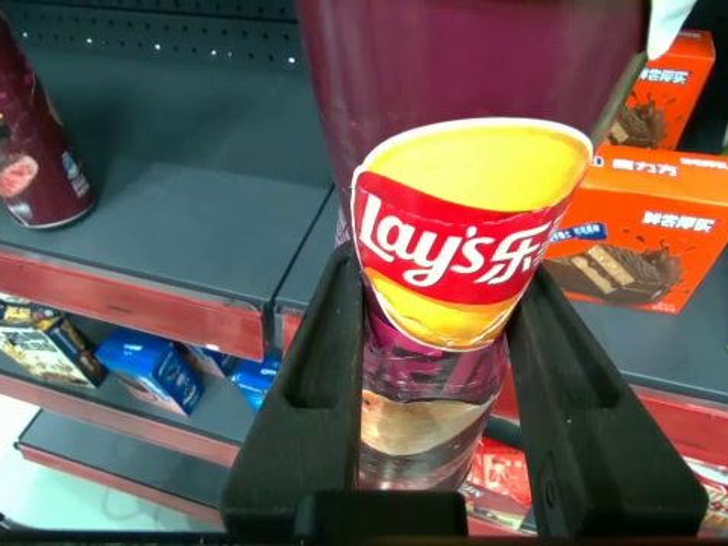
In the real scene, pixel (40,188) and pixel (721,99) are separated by 22.4 inches, point to point.
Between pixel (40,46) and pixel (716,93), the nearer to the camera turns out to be pixel (716,93).
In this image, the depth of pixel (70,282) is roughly 16.7 inches.
